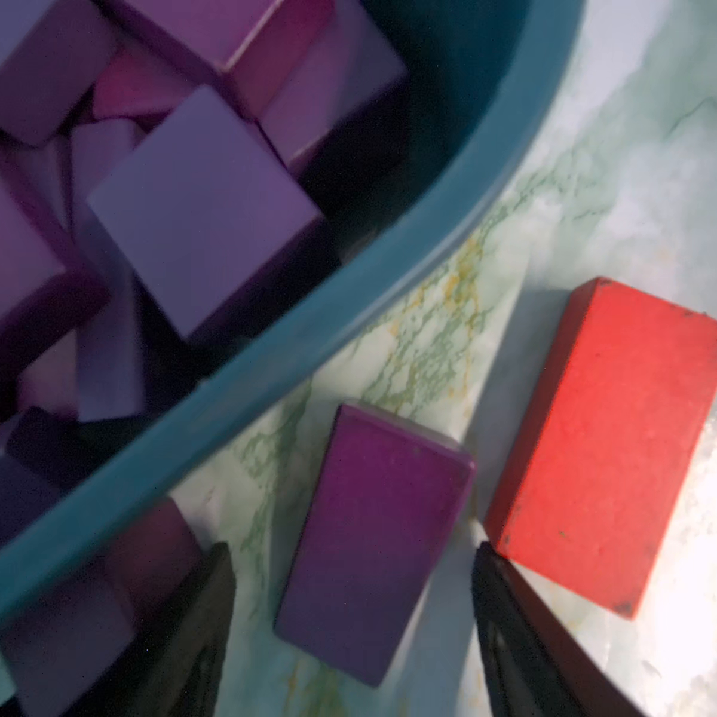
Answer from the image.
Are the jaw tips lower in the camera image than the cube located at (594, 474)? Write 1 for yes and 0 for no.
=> 1
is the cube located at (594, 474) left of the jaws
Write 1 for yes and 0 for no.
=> 0
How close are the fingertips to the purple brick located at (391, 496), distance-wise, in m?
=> 0.024 m
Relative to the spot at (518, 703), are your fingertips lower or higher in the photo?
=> higher
